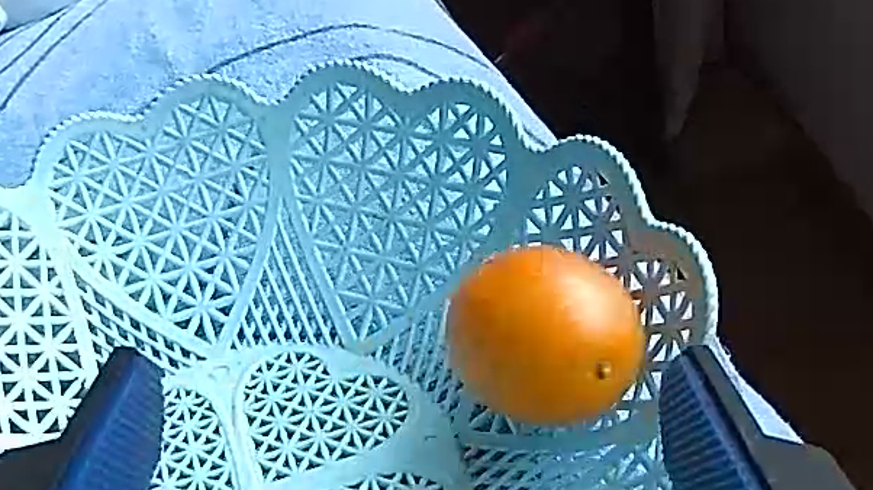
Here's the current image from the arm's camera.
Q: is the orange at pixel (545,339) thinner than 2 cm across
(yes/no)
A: no
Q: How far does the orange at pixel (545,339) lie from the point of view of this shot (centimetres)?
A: 16 cm
